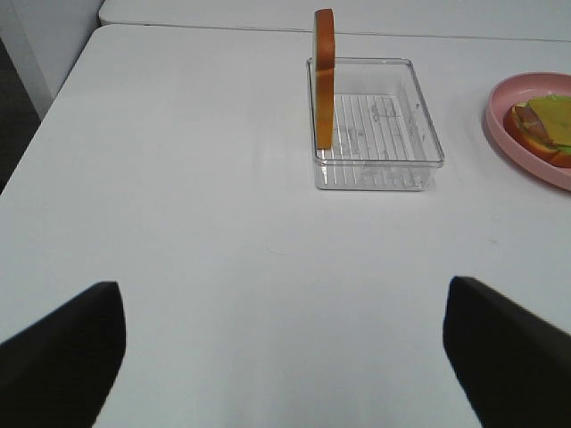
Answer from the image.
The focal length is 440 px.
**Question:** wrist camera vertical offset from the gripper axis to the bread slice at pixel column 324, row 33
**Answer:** up 66 mm

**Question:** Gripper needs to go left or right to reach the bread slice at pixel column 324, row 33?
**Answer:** right

